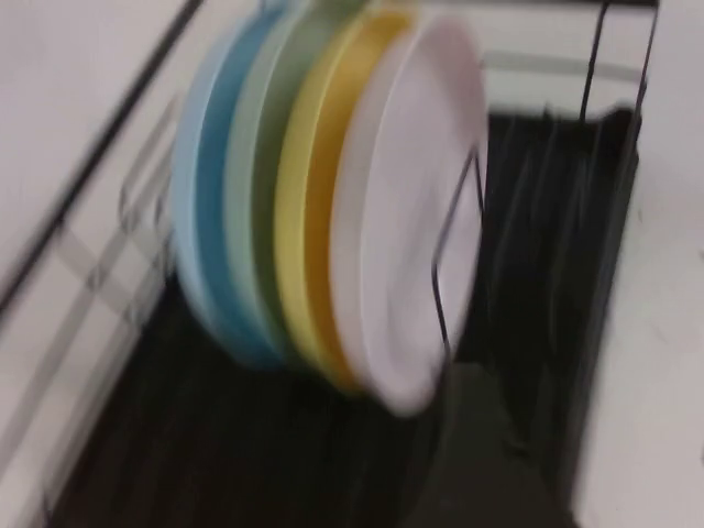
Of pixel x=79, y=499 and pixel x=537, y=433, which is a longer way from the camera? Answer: Pixel x=79, y=499 is further.
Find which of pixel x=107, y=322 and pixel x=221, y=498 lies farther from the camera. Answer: Pixel x=107, y=322 is further away.
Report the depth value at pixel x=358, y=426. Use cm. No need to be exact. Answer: 41 cm, roughly.
